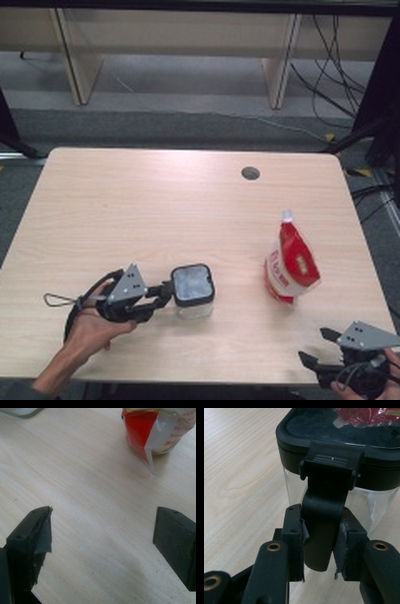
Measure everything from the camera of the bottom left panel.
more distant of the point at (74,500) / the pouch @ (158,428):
The point at (74,500)
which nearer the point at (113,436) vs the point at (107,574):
The point at (107,574)
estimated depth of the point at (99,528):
14.6 centimetres
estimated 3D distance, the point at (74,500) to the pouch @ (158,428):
8.9 centimetres
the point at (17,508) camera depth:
15.4 centimetres
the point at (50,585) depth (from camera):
12.3 centimetres
